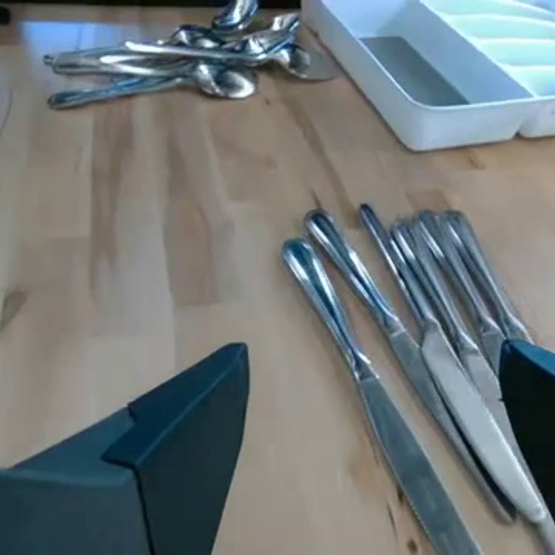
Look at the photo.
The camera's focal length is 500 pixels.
A tray lid slides in from the camera's right side. Which is hidden first: the handle seen at (x=299, y=256) or the knife seen at (x=433, y=509)?
A: the knife B: the handle

A

Which side of the knife seen at (x=433, y=509) is the handle seen at (x=299, y=256) on, left or right?
A: right B: left

B

